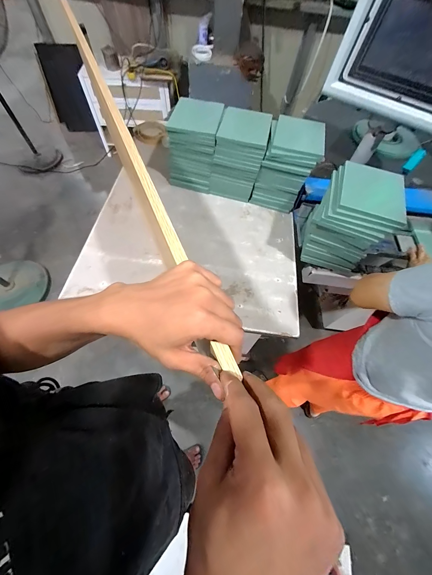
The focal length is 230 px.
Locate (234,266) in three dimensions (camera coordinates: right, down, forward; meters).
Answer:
(0.060, -0.069, 0.729)

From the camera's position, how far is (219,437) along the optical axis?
0.173 metres

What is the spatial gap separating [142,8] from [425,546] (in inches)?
137.27

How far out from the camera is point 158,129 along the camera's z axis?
1037 mm

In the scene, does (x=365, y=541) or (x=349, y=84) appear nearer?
(x=349, y=84)

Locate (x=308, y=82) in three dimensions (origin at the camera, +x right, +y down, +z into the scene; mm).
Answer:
(788, -1749, 1952)

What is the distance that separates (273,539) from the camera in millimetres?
114

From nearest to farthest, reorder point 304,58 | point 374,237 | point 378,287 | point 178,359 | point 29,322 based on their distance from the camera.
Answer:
point 178,359 → point 29,322 → point 378,287 → point 374,237 → point 304,58

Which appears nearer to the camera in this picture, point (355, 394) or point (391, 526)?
point (355, 394)

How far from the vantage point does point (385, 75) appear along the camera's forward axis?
64.2 cm

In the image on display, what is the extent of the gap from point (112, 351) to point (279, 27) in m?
2.541

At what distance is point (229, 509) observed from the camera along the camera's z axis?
0.121m

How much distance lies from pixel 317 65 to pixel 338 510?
9.825ft

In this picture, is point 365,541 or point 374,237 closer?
point 374,237

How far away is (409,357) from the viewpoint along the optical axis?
446mm

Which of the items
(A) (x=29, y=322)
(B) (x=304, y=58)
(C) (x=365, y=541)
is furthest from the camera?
(B) (x=304, y=58)

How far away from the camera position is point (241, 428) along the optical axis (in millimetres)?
146

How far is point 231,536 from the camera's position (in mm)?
115

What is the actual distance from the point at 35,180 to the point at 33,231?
49.2 cm

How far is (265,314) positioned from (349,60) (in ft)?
2.550

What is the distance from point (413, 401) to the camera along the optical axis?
1.731 ft

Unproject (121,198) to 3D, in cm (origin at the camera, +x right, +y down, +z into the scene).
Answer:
(-35.6, -33.6, 86.0)

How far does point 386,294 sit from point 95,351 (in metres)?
1.361
